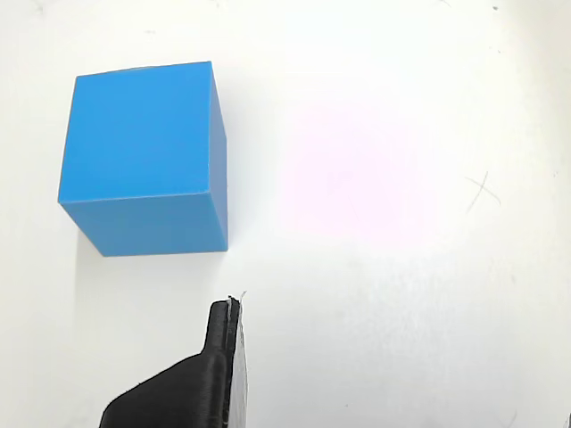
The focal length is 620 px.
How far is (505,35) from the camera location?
0.879 ft

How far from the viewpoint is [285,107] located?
24.9cm

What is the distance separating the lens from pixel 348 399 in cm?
20.2

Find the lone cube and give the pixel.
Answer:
(144, 160)

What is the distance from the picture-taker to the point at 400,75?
0.839 ft

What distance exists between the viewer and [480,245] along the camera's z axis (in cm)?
22.5

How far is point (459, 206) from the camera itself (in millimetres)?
232

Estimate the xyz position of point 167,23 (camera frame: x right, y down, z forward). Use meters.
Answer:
(-0.063, -0.091, 0.270)

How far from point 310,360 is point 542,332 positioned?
8.8 cm

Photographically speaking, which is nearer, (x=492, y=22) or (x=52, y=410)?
(x=52, y=410)

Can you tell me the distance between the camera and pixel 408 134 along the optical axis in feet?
0.801

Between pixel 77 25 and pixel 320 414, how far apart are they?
213mm

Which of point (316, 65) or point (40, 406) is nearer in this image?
point (40, 406)

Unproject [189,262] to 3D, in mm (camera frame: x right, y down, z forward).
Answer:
(-41, 17, 222)

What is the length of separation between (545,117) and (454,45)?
5.3cm

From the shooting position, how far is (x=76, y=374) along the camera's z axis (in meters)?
0.203

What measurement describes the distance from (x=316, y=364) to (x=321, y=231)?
5.0 cm
